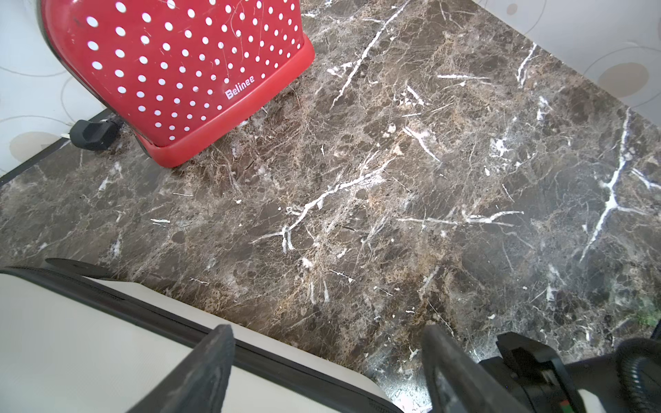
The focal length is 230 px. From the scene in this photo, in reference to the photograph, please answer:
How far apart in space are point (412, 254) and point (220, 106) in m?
0.307

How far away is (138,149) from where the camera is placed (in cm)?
33.5

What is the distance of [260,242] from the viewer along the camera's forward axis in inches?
11.83

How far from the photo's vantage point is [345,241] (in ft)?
0.992

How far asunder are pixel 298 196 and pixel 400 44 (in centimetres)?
30.7

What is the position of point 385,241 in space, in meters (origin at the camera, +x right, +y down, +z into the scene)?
(0.076, 0.044, 0.303)

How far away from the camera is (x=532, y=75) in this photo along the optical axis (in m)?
0.381

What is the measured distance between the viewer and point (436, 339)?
8.5 centimetres

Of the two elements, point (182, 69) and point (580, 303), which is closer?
point (182, 69)

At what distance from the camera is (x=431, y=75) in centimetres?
37.9

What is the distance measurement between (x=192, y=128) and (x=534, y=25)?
63.3 centimetres

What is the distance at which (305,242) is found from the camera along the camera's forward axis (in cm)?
30.1

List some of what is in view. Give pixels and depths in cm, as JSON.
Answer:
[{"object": "black plug", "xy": [93, 134], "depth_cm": 31.6}, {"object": "red dotted toaster", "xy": [179, 71], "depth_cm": 24.3}]

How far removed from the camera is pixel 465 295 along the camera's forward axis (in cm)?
28.5

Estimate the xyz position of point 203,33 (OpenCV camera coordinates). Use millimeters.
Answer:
(-126, -164, 235)

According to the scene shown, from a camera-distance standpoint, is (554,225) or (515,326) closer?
(515,326)

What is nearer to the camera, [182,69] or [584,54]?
[182,69]

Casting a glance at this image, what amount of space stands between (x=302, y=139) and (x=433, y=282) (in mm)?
254
